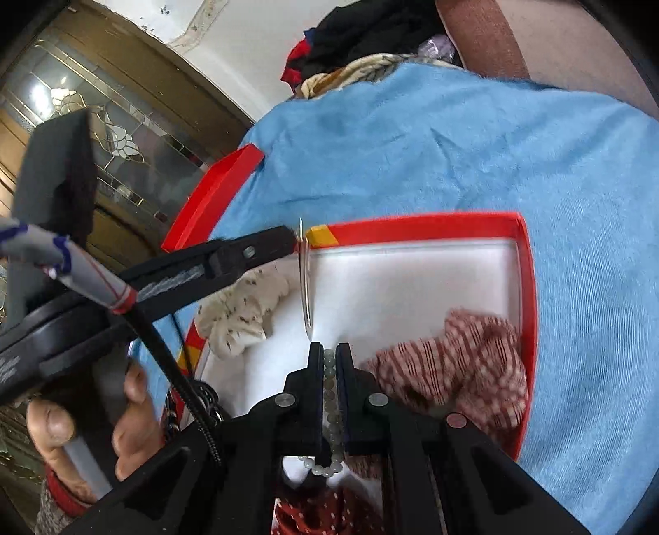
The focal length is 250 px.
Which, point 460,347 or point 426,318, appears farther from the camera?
point 426,318

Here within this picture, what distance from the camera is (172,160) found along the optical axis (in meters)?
0.703

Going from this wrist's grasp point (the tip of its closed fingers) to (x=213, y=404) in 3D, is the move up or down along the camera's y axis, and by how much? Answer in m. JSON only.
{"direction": "down", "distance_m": 0.059}

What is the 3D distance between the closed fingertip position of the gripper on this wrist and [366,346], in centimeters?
2.4

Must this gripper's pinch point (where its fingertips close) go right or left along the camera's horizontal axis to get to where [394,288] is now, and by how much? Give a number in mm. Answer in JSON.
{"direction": "right", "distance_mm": 40}

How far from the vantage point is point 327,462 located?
0.094m

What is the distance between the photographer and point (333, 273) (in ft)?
0.587

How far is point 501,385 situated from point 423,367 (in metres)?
0.033

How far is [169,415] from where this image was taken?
0.140 meters

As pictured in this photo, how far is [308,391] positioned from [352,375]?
0.018 m

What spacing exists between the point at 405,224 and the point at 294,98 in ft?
1.546

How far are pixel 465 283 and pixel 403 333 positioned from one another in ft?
0.144

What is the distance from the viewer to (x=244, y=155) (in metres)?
0.370

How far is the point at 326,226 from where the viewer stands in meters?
0.169

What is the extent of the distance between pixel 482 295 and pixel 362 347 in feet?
0.240

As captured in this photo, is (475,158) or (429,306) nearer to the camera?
(429,306)

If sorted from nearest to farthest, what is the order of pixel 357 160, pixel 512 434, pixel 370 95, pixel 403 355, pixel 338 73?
1. pixel 512 434
2. pixel 403 355
3. pixel 357 160
4. pixel 370 95
5. pixel 338 73

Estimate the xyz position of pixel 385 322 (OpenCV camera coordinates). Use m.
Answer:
(0.034, 0.022, 0.140)

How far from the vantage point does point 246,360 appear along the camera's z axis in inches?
7.49

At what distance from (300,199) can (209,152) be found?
0.783 m

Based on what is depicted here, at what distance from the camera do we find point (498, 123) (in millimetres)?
156

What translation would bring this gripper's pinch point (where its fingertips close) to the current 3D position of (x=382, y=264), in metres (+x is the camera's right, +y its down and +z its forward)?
(0.035, -0.049, 0.029)

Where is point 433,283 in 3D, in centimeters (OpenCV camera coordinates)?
(6.1, 0.0, 13.3)

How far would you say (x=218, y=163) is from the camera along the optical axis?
49.7 centimetres

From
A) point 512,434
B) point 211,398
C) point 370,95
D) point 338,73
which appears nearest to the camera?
point 512,434

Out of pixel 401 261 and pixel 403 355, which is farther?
pixel 401 261

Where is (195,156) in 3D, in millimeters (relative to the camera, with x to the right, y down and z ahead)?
(-480, -475, 762)
